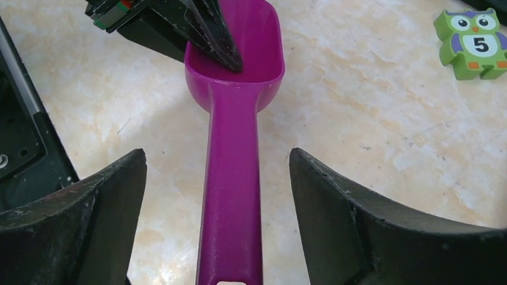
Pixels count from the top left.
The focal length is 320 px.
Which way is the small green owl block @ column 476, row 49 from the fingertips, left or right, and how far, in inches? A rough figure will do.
Right 9 in
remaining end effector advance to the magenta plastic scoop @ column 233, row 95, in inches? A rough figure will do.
About 1 in
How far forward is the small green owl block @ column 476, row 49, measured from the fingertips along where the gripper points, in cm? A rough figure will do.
About 15 cm
